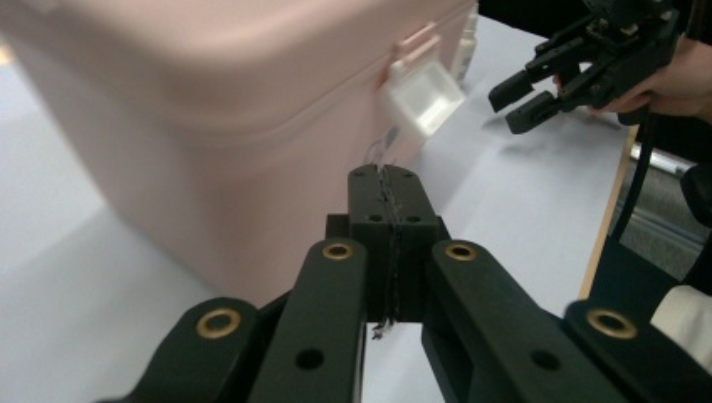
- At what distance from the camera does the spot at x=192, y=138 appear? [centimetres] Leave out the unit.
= 11.0
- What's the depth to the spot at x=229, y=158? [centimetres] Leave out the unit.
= 11.8
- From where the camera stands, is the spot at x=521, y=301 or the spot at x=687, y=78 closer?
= spot at x=521, y=301
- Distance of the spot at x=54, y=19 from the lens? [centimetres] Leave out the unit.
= 11.4
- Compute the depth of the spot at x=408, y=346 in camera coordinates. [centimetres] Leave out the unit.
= 20.1
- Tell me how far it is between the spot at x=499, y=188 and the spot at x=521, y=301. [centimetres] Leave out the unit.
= 25.4
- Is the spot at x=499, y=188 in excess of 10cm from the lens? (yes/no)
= Yes
